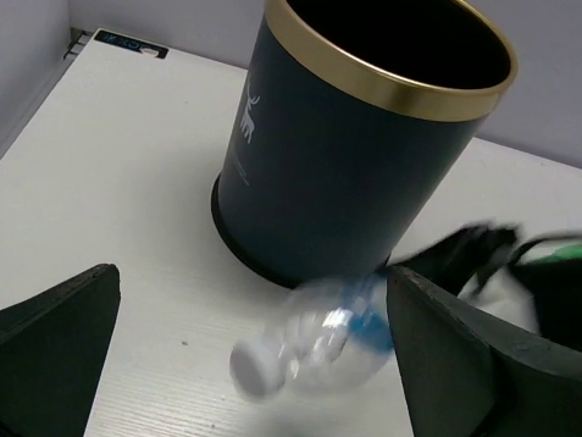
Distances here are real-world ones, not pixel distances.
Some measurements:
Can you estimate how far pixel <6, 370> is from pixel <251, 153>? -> 37.8 cm or so.
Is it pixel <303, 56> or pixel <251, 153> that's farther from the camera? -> It's pixel <251, 153>.
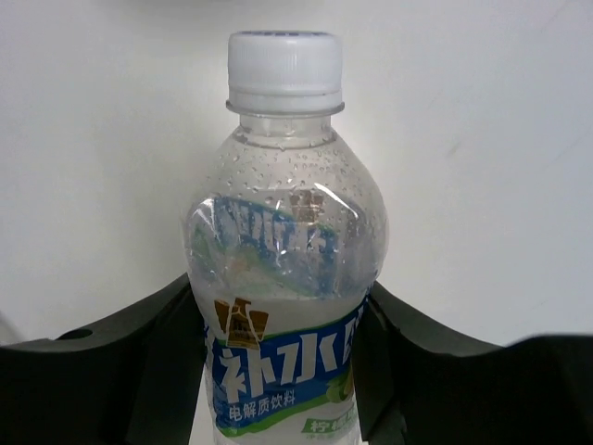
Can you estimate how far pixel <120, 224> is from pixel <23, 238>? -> 9.3 cm or so.
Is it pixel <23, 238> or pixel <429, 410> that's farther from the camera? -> It's pixel <23, 238>.
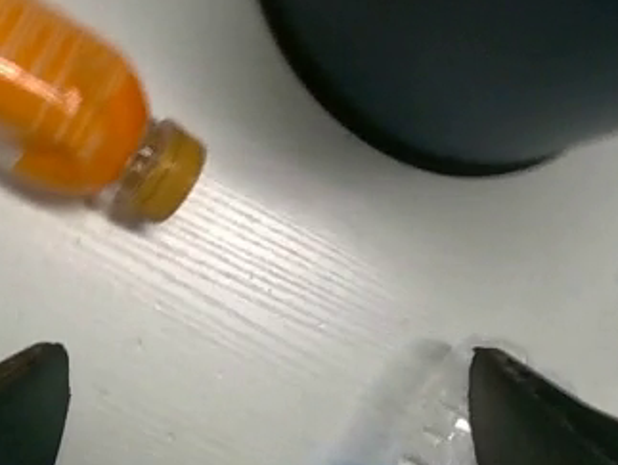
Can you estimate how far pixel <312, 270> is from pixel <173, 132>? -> 9.7 cm or so.
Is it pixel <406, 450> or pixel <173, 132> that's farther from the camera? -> It's pixel <406, 450>.
